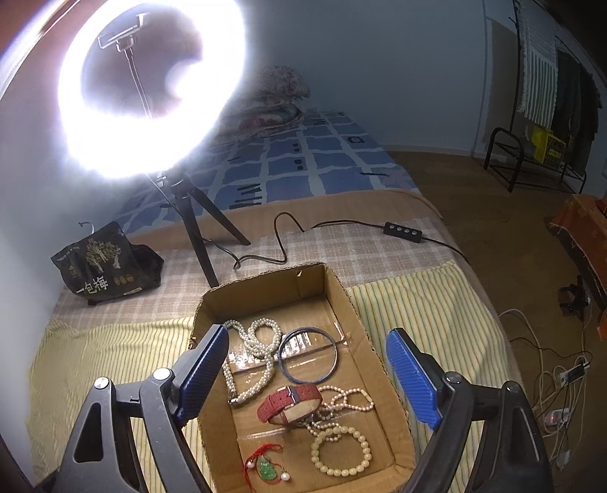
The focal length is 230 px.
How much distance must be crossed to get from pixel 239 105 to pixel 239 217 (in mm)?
653

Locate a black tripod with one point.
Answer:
(195, 235)

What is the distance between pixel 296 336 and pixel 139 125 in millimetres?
336

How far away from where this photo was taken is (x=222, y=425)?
0.19m

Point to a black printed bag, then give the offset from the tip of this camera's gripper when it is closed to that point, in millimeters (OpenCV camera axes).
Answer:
(104, 266), offset (-361, -32, 175)

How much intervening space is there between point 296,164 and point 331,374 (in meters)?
0.61

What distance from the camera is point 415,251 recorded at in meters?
0.36

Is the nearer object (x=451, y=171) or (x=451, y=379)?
(x=451, y=379)

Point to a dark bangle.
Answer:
[307, 355]

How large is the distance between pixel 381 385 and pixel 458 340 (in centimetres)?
13.5

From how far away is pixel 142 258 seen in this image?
1.090ft

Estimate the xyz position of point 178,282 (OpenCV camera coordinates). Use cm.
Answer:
(-22.5, 3.3, 37.0)

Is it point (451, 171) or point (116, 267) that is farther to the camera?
point (451, 171)

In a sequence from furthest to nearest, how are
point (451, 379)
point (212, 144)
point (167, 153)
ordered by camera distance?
point (212, 144)
point (167, 153)
point (451, 379)

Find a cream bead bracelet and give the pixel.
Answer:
[342,451]

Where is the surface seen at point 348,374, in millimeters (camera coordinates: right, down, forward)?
(49, 126, 242)

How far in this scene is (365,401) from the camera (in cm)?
21.6

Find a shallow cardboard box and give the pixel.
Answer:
(342, 296)

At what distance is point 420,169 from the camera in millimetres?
1267

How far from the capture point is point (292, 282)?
0.960 ft

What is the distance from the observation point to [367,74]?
1.05m

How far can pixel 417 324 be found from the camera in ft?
0.88

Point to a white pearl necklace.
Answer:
[254,341]
